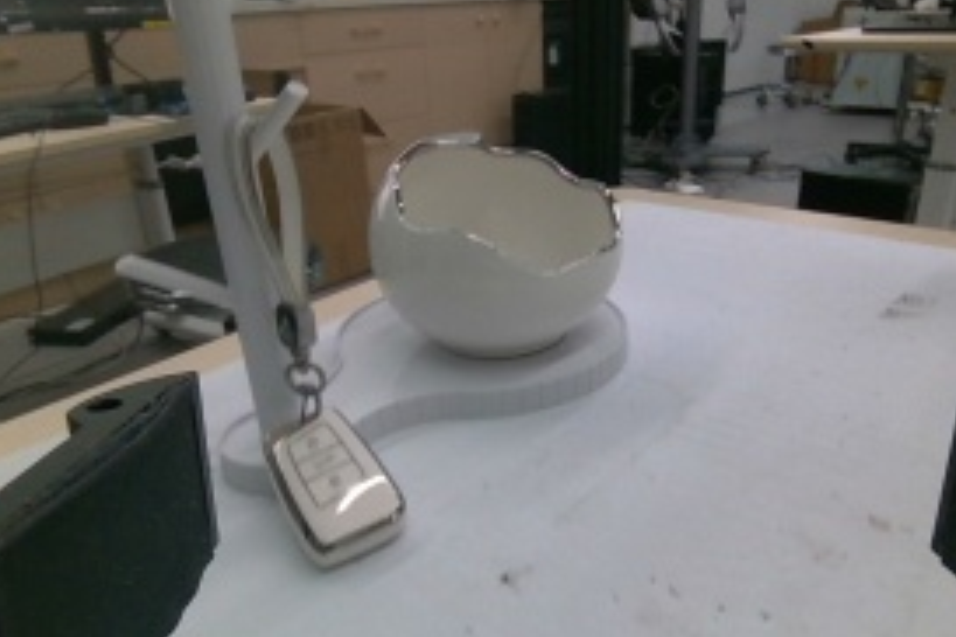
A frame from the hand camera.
Test: the fob at pixel (334, 484) width greater than 3.1 inches? Write 1 for yes and 0 for no. -> 0
The fob at pixel (334, 484) — depth (inches)? Roughly is fine. Leave out the unit. -> 12
